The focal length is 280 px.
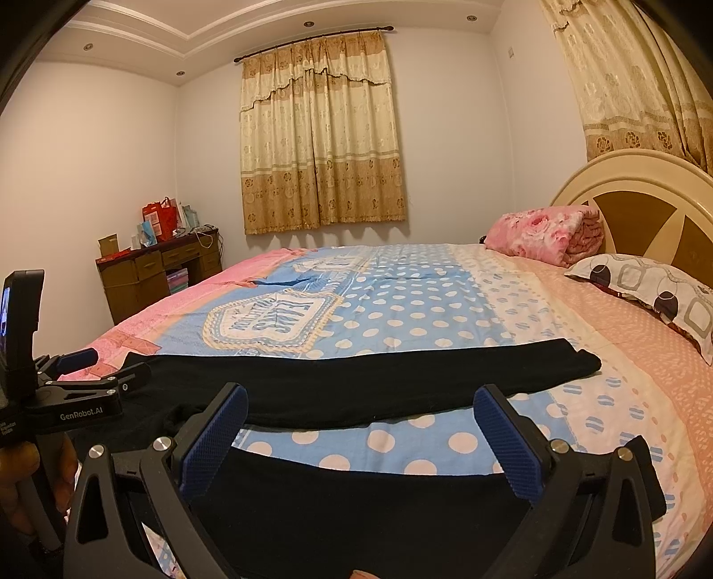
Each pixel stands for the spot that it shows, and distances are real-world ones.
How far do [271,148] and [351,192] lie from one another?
34.54 inches

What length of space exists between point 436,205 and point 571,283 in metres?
1.693

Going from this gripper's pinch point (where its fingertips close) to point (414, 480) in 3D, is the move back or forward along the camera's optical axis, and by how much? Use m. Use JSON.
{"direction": "forward", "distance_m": 0.081}

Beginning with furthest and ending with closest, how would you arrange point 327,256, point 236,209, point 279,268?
1. point 236,209
2. point 327,256
3. point 279,268

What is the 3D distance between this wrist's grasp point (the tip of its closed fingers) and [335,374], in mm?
274

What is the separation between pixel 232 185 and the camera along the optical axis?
2306mm

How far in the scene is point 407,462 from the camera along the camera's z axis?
24.2cm

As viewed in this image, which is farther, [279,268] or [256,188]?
[256,188]

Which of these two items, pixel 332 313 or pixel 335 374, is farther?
pixel 332 313

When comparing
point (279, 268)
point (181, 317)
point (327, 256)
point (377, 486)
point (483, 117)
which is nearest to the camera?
point (377, 486)

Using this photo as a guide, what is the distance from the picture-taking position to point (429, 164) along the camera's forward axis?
2.051 metres

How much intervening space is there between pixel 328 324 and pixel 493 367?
13.45 inches

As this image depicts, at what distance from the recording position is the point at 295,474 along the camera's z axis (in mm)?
226

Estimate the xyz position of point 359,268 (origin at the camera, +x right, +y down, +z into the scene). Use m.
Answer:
(-0.001, -0.142, 1.014)

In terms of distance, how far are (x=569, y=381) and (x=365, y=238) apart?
218.7 cm

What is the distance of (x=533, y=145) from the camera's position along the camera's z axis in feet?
4.814

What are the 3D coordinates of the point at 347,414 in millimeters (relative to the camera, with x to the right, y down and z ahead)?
(-15, 128, 308)

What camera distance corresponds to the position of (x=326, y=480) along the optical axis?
219mm

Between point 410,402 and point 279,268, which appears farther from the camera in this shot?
point 279,268

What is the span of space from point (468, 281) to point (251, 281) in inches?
29.49

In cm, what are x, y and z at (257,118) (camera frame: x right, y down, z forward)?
(-96.6, -177.6, 200.6)

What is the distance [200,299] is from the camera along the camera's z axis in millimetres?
738

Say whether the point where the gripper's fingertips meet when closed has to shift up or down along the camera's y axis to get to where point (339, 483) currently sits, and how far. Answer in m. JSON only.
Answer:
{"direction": "down", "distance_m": 0.128}

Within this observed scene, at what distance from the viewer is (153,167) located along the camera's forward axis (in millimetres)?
1936

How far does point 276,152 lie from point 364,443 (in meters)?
2.516

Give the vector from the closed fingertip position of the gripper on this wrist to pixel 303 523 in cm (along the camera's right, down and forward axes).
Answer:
(-4.9, 15.1, 4.8)

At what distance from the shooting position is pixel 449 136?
6.332ft
